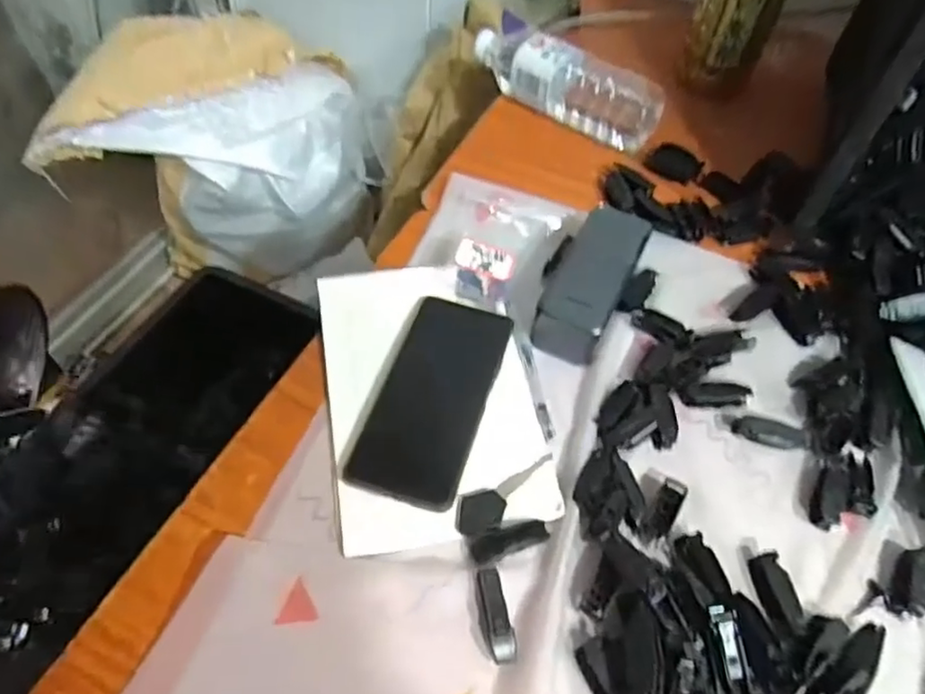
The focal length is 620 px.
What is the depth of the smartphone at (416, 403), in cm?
46.2
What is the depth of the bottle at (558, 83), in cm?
64.8
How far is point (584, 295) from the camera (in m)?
0.48
